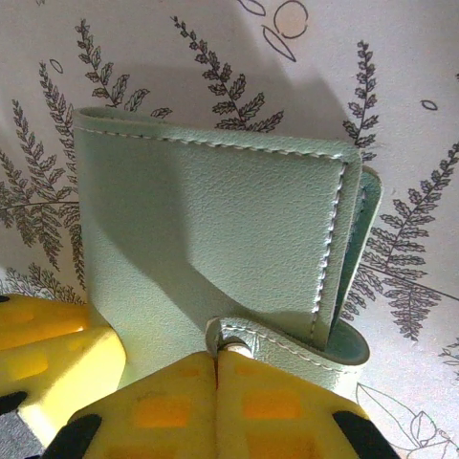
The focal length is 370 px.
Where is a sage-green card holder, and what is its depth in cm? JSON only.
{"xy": [224, 236], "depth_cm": 8.6}
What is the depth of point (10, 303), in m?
0.129
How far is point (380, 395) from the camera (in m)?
0.106
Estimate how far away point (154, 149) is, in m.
0.084
